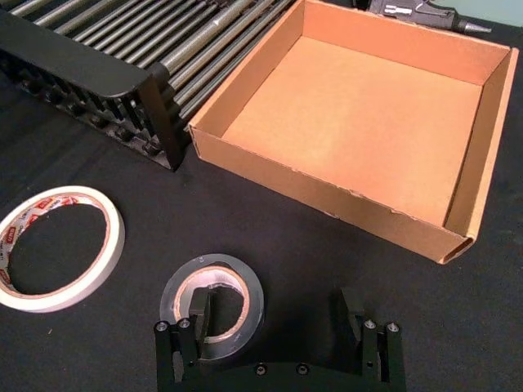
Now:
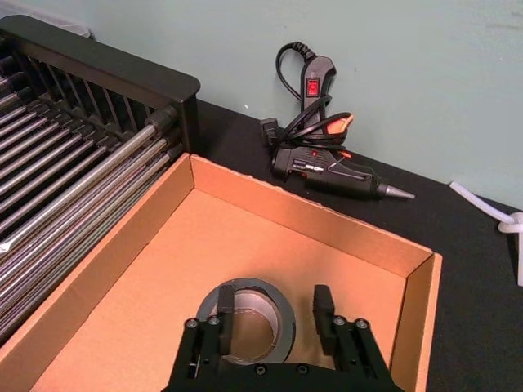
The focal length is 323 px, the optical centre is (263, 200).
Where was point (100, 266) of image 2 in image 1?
[253, 66]
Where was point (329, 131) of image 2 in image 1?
out of view
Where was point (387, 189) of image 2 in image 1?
[466, 26]
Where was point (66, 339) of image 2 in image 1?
[233, 117]
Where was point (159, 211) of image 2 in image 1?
[283, 42]
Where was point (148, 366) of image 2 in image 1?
[292, 132]
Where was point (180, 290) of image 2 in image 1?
[305, 94]
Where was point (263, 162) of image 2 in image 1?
hidden
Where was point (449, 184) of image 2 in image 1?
[521, 26]
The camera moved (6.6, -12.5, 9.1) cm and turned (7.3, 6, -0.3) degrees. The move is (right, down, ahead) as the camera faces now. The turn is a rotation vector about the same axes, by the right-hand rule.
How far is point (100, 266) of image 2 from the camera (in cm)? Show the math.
Match in image 1: (253, 66)
Lens distortion: small
Corrected for the turn = (253, 66) rotated by (-7.3, -6, 0.3) degrees = (221, 111)
Disparity in y = 111 - 266 = -155 px
Pixels from centre = 111 - 200 = -89 px
Depth = (focal length * move down - pixels from centre * move ahead) / disparity = (323 * (-12.5) - (-89) * 9.1) / (-155) = (-4037.5 - (-809.9)) / (-155) = -3227.6 / (-155) = 20.8 cm
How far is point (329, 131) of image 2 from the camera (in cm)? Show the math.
Match in image 1: out of view, so can't triangulate
Depth ≈ 26.8 cm
